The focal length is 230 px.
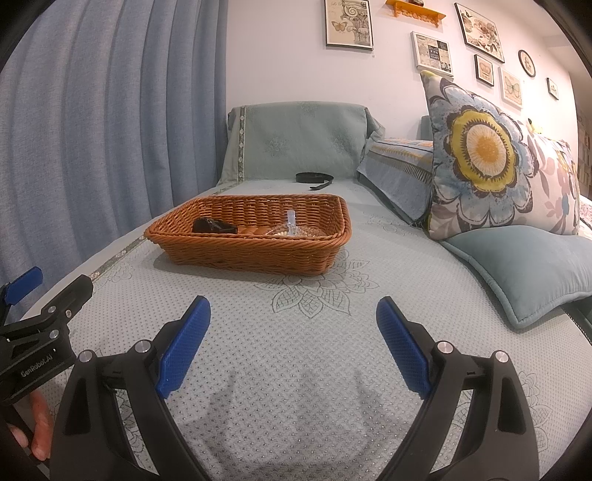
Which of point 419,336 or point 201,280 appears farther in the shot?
point 201,280

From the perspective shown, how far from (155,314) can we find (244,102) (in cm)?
138.5

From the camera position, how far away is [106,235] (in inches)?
19.10

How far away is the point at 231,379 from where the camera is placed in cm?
15.0

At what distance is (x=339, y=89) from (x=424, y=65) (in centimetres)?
63.9

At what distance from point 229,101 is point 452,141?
4.360ft

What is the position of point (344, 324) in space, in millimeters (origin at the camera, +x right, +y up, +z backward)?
(48, -81, -207)

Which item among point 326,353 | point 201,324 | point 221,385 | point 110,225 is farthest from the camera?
point 110,225

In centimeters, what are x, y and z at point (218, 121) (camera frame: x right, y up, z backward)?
(-46.2, 71.7, -118.0)

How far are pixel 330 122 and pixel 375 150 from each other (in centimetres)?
31.0

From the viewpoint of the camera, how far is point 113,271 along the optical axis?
0.29m

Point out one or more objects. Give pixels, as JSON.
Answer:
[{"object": "big flower-print cushion", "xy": [485, 163]}, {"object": "plain teal cushion", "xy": [525, 266]}]

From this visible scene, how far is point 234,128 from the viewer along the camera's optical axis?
45.10 inches

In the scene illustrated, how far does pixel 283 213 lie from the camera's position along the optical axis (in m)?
0.41

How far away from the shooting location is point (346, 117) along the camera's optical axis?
108.4 cm

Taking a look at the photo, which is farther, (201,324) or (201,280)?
(201,280)

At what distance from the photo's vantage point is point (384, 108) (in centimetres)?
115.8

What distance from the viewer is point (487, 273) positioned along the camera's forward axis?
0.26 metres
